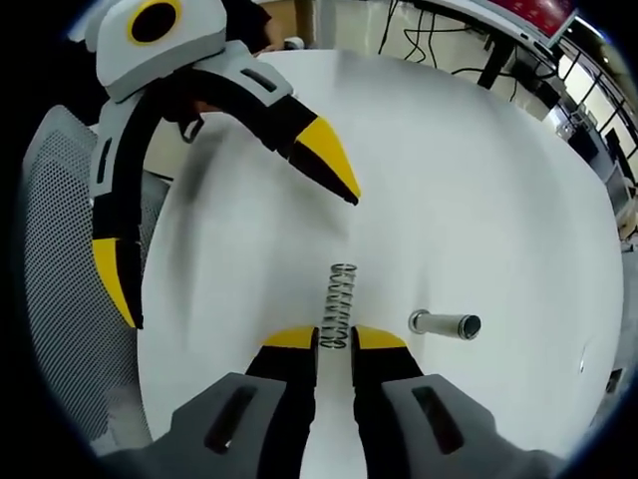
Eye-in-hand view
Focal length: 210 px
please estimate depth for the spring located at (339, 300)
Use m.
0.123
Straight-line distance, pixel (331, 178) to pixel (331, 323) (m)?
0.084
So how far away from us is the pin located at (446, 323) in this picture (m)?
0.084
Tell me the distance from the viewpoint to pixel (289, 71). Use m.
0.216
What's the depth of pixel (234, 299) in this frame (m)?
0.126
